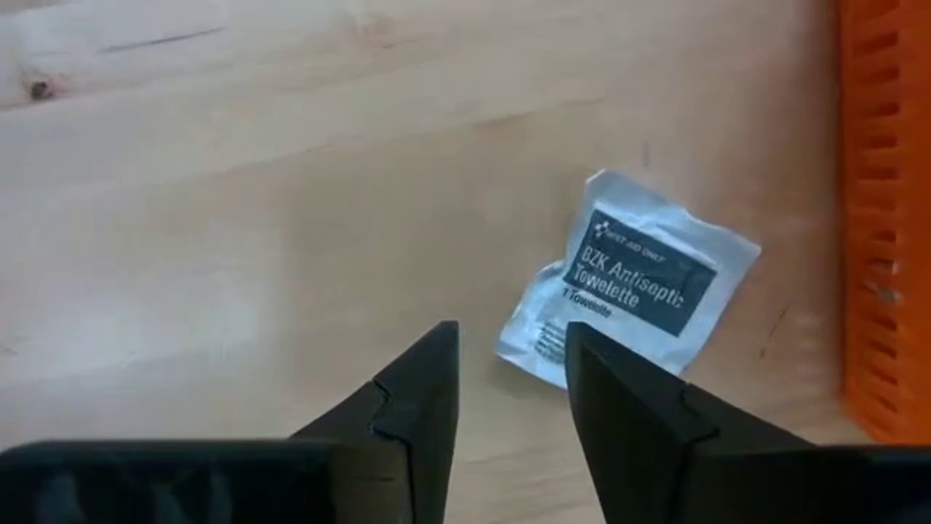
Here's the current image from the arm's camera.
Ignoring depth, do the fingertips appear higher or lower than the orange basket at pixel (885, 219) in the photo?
lower
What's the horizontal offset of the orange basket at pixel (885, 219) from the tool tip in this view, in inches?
3.4 inches right
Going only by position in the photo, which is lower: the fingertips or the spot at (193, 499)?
the spot at (193, 499)
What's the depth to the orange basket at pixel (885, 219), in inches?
4.3 inches
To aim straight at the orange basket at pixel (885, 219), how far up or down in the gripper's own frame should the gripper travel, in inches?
1.1 inches up
